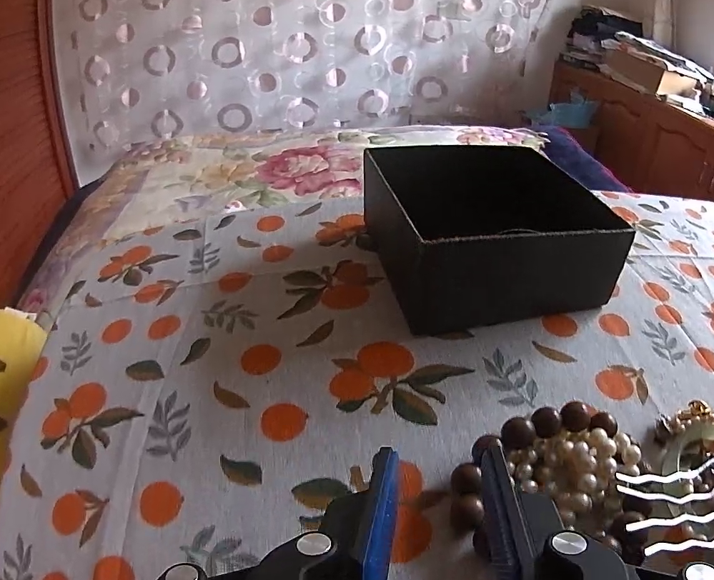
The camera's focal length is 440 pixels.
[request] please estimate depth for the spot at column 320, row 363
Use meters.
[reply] Close to 0.21 m.
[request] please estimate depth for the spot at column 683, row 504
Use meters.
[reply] Close to 0.13 m.
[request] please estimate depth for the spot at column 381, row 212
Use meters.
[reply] Close to 0.26 m.
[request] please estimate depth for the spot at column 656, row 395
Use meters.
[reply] Close to 0.18 m.
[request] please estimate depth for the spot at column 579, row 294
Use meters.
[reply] Close to 0.23 m.
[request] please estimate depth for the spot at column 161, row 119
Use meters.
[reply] Close to 1.85 m.
